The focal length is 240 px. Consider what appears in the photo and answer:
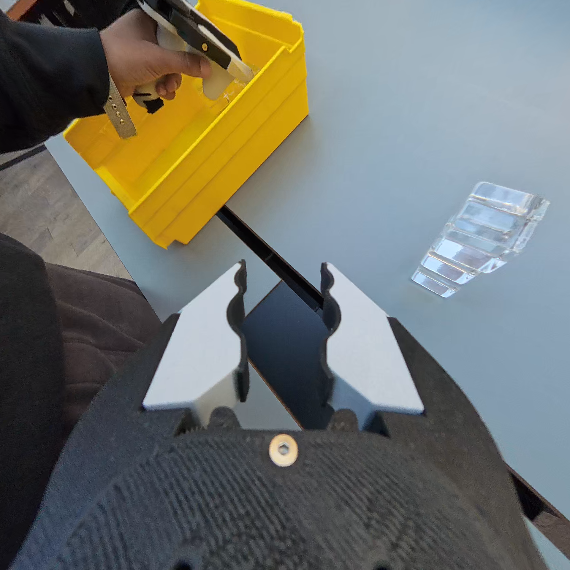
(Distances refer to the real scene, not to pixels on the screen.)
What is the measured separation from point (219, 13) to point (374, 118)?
0.263 metres

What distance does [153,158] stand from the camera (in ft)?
1.364

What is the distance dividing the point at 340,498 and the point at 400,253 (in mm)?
261

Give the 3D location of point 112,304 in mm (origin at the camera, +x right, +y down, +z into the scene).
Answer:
(-200, 23, 277)

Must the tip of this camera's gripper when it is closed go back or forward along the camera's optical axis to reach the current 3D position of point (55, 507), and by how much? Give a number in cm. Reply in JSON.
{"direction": "back", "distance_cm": 10.8}

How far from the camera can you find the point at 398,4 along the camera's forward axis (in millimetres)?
359

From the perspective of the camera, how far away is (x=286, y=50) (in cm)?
25.5

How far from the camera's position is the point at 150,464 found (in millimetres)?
47

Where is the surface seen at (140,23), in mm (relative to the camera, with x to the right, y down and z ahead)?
(-155, -279, 255)

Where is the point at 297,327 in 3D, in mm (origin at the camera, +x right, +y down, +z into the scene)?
(15, 49, 275)

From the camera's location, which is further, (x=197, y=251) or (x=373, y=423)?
(x=197, y=251)

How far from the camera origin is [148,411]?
61mm

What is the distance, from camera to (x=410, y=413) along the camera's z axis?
0.061m

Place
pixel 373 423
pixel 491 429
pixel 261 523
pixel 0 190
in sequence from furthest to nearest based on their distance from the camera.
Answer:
pixel 0 190 → pixel 491 429 → pixel 373 423 → pixel 261 523

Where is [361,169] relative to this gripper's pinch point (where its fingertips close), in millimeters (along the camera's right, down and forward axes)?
(98, -132, 153)

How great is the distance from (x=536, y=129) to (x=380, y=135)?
158 millimetres

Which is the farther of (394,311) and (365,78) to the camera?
(365,78)

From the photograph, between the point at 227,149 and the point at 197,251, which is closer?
the point at 227,149

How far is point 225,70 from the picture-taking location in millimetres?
305

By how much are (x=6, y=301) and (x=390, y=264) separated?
12.89 inches

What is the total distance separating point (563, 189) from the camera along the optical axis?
9.30 inches

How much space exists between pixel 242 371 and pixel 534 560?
0.066 metres

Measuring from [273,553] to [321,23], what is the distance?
59.8 centimetres

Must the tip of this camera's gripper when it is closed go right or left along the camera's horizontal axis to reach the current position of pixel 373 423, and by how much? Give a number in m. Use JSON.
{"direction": "right", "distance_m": 0.024}

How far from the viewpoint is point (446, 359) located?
0.743 feet

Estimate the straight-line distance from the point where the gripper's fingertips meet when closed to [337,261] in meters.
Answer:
0.144

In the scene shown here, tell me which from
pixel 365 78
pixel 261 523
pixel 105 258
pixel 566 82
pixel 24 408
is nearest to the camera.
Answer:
pixel 261 523
